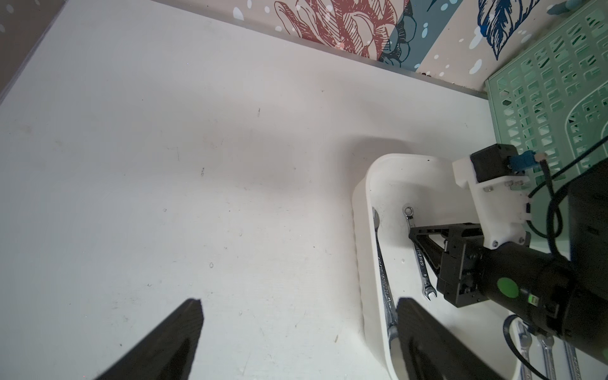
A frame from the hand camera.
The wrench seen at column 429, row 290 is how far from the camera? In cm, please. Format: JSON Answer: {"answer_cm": 29.5}
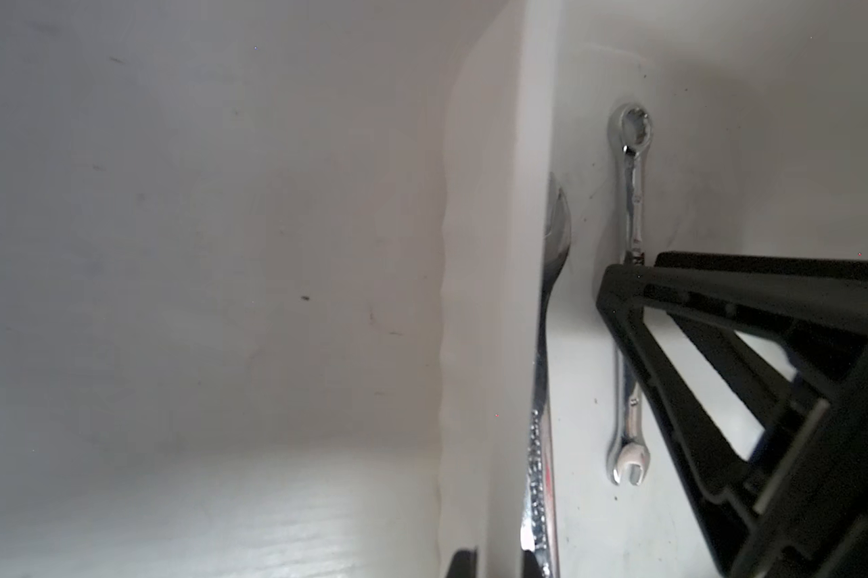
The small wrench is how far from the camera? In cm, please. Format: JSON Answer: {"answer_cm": 14.2}
